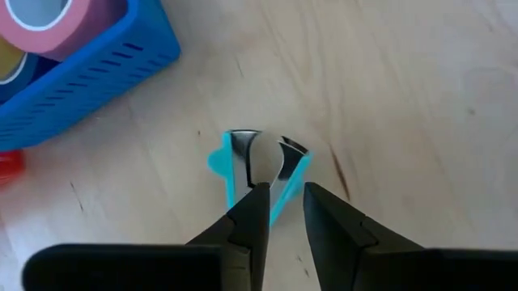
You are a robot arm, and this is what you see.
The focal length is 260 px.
Q: If the image were flipped only top to bottom, which side of the teal staple remover near (x=229, y=160) would the blue tape roll near (x=35, y=65) be on, left or right?
A: left
Q: If the image were mistakenly rotated a full 360 degrees, which side of centre would the blue tape roll near (x=35, y=65) land on, left or right?
A: left
